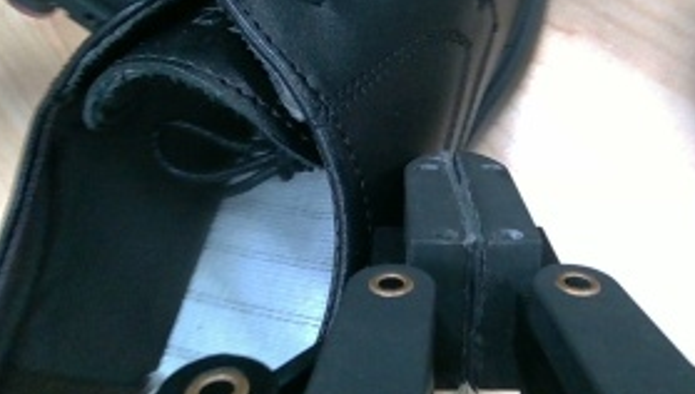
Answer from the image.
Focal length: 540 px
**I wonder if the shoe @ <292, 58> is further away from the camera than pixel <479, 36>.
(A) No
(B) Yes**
A

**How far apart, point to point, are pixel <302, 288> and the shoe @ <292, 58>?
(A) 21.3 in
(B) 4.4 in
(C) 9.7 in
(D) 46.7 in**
B

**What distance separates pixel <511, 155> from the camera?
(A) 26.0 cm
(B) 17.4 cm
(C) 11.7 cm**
B

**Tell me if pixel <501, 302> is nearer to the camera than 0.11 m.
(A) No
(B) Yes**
B

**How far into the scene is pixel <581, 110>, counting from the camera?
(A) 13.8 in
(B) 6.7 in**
B

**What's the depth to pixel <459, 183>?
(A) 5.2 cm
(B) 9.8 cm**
B

